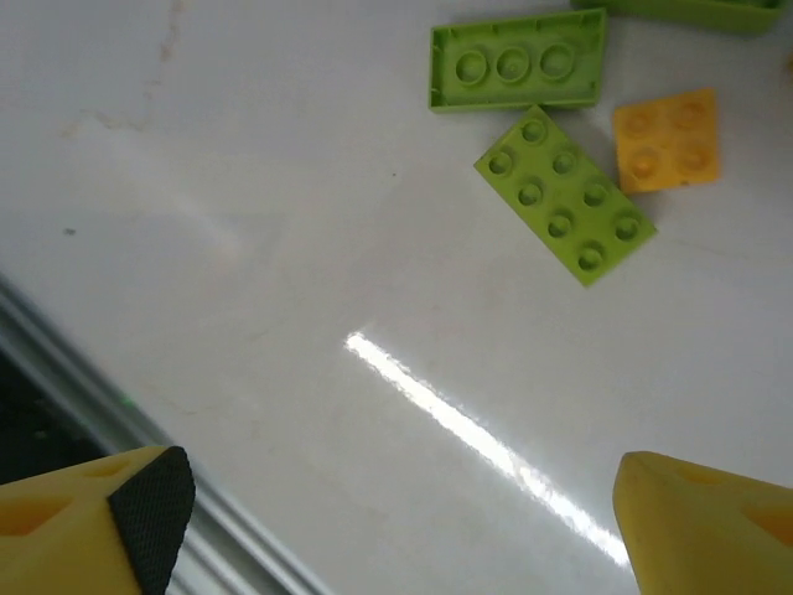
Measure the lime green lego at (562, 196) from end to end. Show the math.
Real span ≈ 6.2 cm
Opposite edges: (504, 136), (621, 258)
Span in pixels = √((621 - 504)² + (258 - 136)²) = 169 px
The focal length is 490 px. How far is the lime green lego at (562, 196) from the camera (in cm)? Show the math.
Distance from the camera = focal length · real span / span in pixels = 490 · 6.2 / 169 = 18.0 cm
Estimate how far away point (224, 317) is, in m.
0.267
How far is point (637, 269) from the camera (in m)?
0.189
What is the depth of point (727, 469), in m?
0.188
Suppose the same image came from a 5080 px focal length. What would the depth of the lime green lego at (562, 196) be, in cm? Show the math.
Distance from the camera = focal length · real span / span in pixels = 5080 · 6.2 / 169 = 186.4 cm
